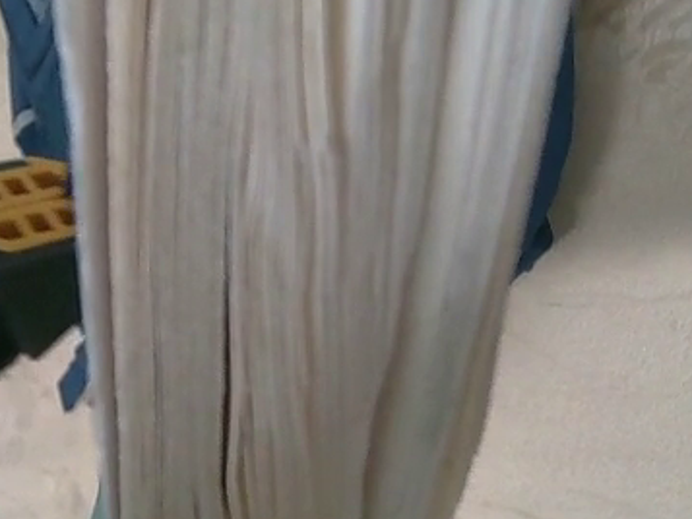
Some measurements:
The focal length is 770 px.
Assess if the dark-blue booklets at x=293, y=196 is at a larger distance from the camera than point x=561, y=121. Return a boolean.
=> false
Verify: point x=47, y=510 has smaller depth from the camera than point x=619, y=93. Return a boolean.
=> false
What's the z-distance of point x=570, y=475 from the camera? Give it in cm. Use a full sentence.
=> The camera sees point x=570, y=475 at a depth of 24.3 cm.
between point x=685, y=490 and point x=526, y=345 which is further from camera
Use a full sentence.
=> Given point x=685, y=490 and point x=526, y=345, the farther one from the lens is point x=526, y=345.
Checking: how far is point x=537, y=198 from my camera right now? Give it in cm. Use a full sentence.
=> Point x=537, y=198 lies at roughly 22.9 cm from the camera.
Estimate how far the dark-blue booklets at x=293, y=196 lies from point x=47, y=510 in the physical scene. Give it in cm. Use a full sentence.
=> Point x=47, y=510 and the dark-blue booklets at x=293, y=196 are 61.8 cm apart.
